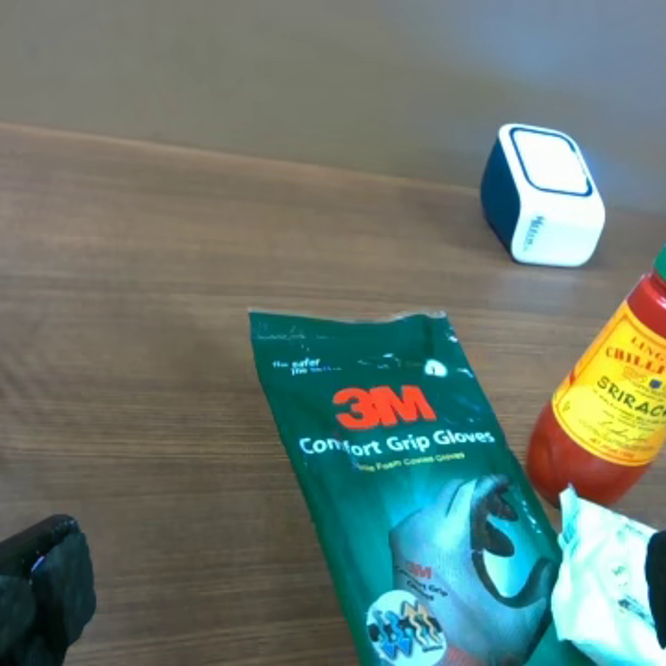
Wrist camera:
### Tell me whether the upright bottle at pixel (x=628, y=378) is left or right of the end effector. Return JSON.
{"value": "right"}

